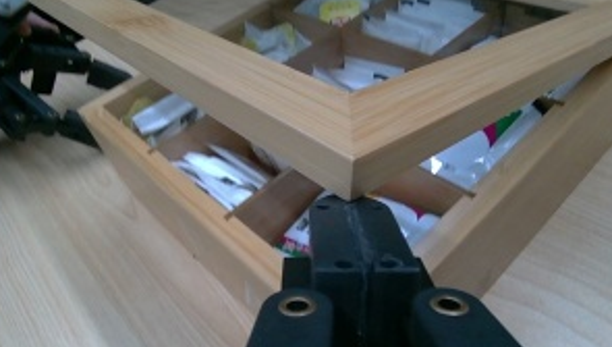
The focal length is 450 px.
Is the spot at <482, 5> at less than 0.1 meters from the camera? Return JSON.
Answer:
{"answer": false}
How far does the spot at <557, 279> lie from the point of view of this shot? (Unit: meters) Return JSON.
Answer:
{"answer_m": 0.222}
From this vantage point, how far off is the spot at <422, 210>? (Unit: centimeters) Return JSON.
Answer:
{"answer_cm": 19.2}
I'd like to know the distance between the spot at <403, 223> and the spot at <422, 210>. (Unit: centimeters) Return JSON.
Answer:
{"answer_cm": 1.3}
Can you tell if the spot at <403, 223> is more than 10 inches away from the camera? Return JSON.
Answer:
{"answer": false}
